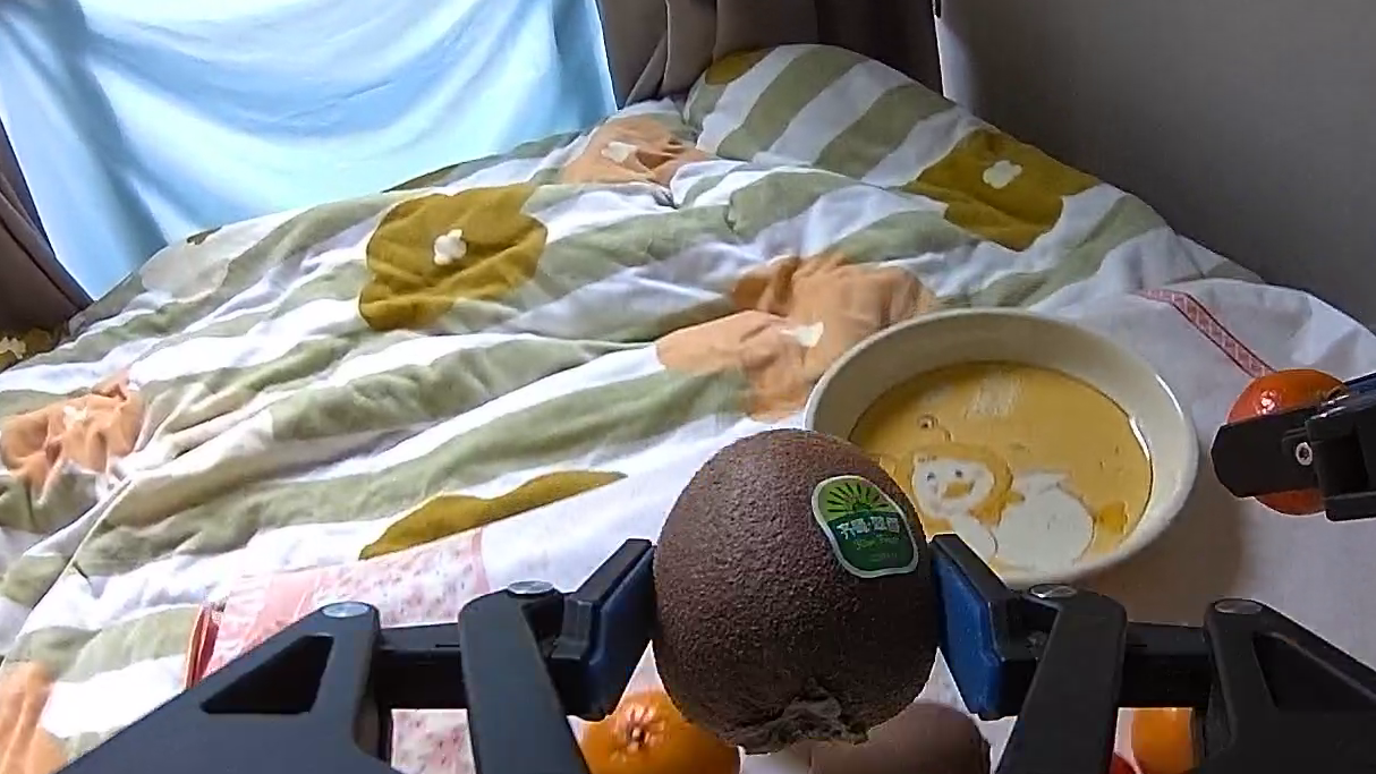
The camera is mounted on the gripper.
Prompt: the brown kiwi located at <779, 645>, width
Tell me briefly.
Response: The breadth of the brown kiwi located at <779, 645> is about 0.044 m.

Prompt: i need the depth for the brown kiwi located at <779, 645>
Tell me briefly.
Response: Measured from the camera, the brown kiwi located at <779, 645> is 0.119 m away.

